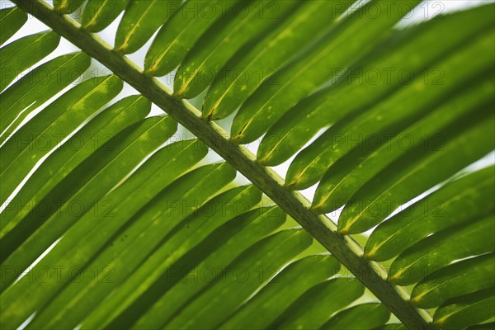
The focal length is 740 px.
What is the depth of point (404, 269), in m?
0.699
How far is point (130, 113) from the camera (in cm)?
73.2
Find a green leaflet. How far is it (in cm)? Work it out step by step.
Position in the image: (176, 248)
Edges: (66, 316), (251, 186)
Apparent size = sqrt((251 - 66)**2 + (316 - 186)**2) = 226 px
Physical size ~ 23.0 cm
Distance = focal length * physical size / apparent size = 740 * 23.0 / 226 = 75.3 cm
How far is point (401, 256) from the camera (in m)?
0.696
